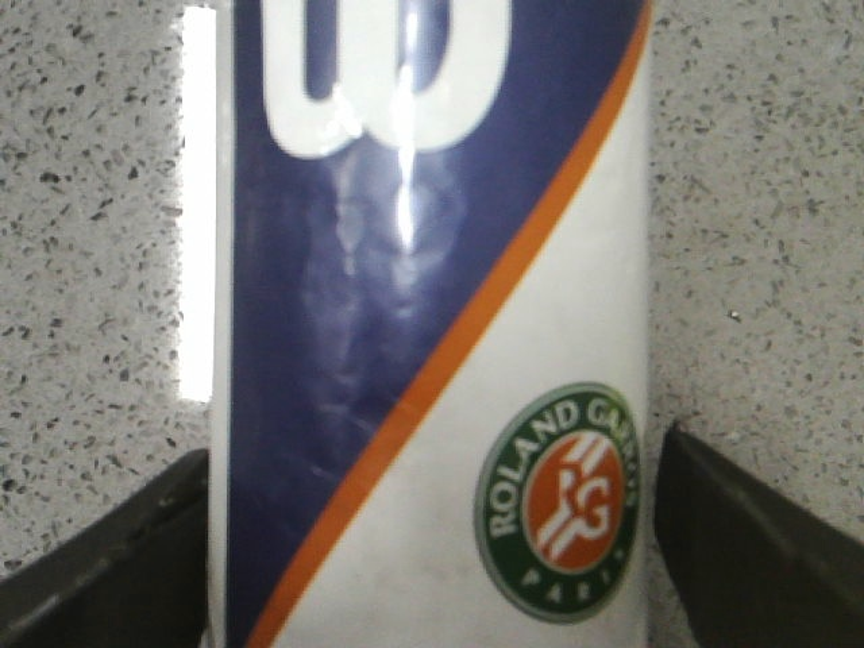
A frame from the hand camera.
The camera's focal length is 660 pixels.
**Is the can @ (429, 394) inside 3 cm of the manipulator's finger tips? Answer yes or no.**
no

